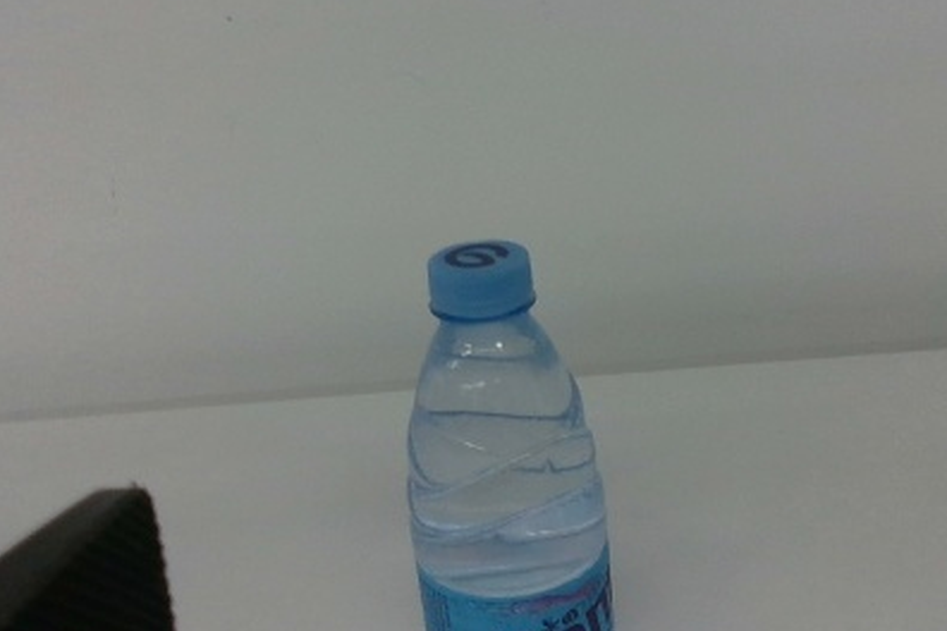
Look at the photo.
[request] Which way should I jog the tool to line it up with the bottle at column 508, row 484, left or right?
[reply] left
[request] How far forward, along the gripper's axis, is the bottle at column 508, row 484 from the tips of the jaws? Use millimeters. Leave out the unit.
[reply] 180
